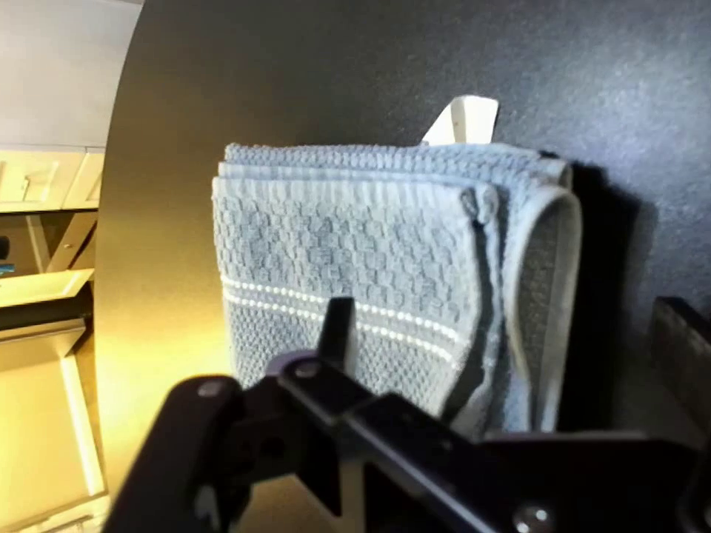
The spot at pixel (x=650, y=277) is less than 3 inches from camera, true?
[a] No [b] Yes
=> [a]
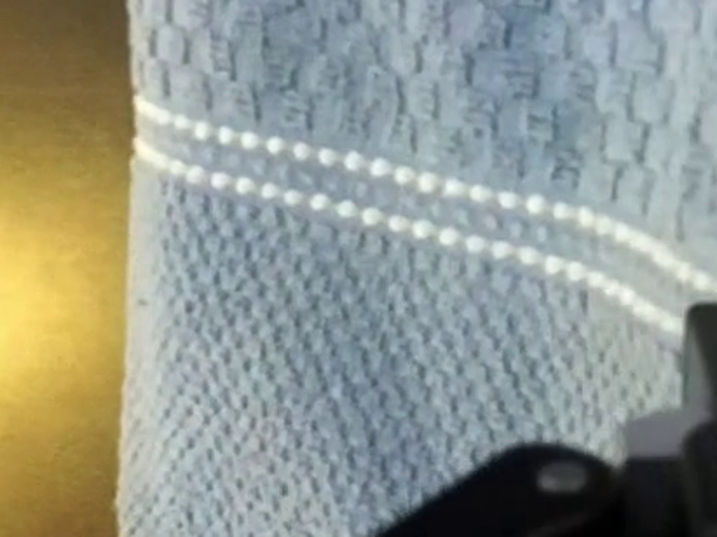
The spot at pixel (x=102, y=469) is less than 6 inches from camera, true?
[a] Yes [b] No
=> [b]
